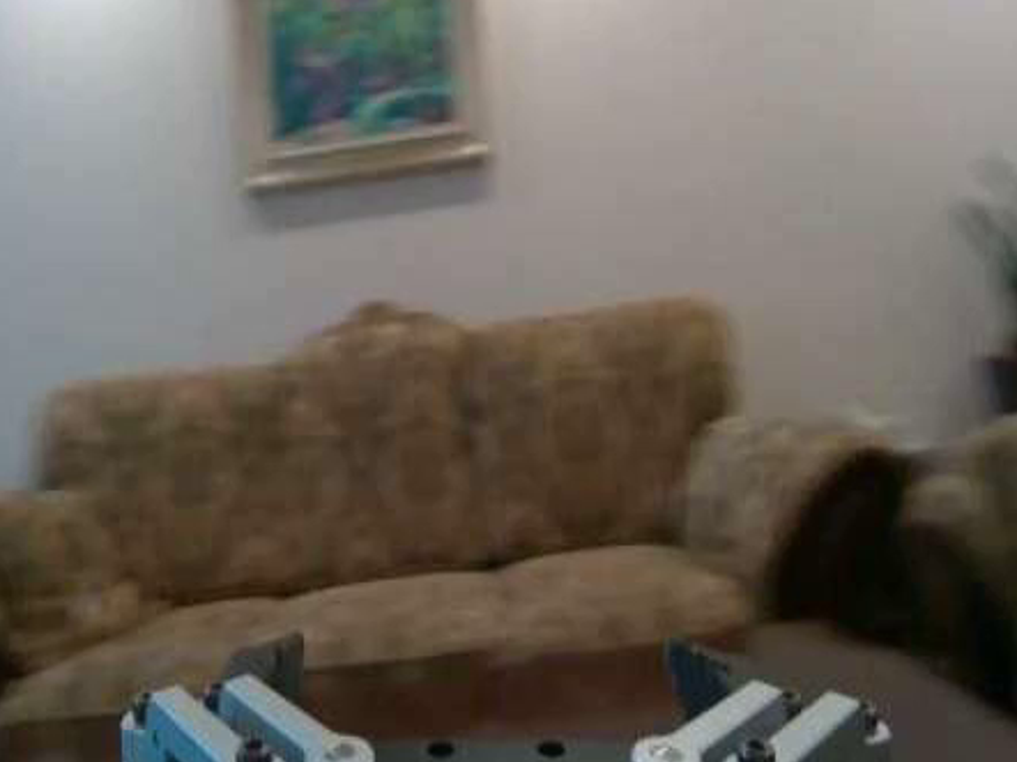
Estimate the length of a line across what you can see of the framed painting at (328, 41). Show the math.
Real span ≈ 74.9 cm
Edges: (239, 48), (475, 31)
Apparent span = √((475 - 239)² + (48 - 31)²) = 237 px
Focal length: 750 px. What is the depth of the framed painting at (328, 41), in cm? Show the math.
Distance = focal length × real span / apparent span = 750 × 74.9 / 237 = 237.0 cm
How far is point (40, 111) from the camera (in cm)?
239.7
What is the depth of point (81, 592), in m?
1.75
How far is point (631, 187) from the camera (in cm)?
237.2
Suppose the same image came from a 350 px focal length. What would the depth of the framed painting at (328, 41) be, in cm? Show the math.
Distance = focal length × real span / apparent span = 350 × 74.9 / 237 = 110.6 cm
